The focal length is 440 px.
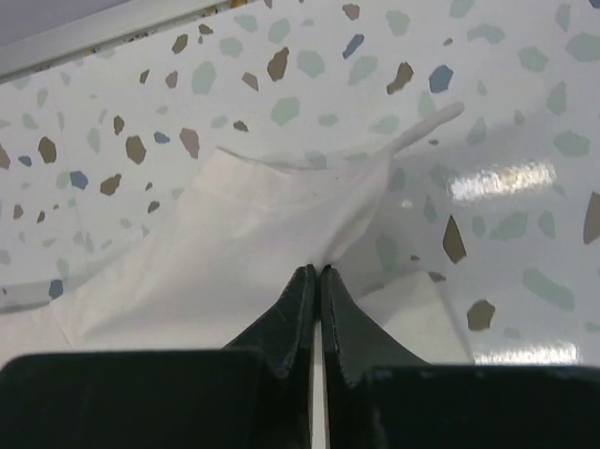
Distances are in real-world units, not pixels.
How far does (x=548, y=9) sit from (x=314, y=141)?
14.4 centimetres

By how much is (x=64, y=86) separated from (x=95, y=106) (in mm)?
28

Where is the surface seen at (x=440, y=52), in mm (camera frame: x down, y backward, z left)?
(-96, -239, -78)

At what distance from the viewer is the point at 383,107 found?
24.9 centimetres

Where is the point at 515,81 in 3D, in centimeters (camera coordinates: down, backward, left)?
(-7.8, -22.9, -11.7)

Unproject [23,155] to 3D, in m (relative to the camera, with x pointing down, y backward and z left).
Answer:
(-0.049, -0.318, 0.197)

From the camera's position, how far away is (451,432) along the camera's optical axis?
1.17 inches

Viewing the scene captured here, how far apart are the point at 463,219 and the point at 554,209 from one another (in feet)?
0.16

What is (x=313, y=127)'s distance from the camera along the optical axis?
10.25 inches

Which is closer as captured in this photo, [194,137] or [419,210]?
[419,210]

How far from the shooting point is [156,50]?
0.935ft

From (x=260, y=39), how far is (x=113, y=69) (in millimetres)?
104

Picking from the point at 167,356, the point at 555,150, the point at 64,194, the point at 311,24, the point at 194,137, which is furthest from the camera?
the point at 64,194

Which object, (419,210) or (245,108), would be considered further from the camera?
(245,108)

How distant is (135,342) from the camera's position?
0.31 m

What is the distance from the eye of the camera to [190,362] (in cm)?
3.4

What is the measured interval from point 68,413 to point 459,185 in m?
0.24

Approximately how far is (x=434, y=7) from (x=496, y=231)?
0.13 m

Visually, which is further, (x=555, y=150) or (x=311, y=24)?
(x=311, y=24)

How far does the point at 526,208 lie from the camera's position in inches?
9.12

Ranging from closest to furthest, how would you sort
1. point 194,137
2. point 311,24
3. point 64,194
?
1. point 311,24
2. point 194,137
3. point 64,194

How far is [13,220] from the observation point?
32.4 centimetres

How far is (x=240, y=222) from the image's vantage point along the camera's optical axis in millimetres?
280
